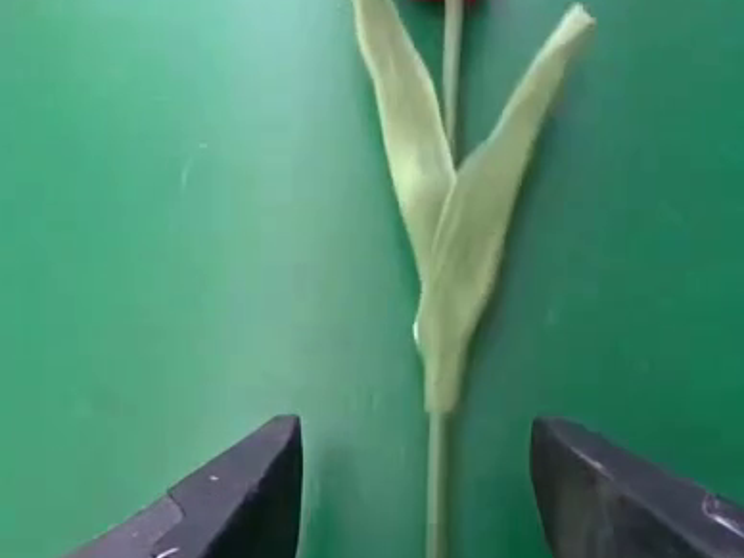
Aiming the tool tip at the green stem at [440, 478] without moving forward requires 6 mm to the right and 13 mm down.
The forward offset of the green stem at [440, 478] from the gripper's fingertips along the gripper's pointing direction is 10 mm.
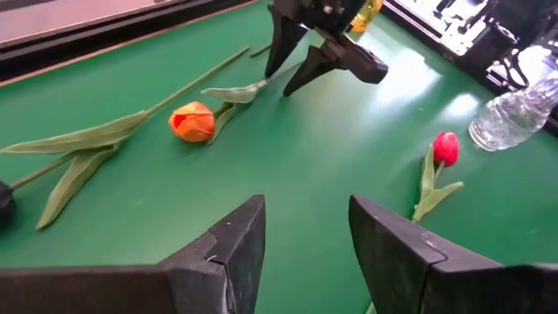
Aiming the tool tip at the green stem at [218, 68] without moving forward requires 86 mm to the left and 43 mm up.
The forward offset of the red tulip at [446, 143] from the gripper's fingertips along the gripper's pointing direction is 250 mm.
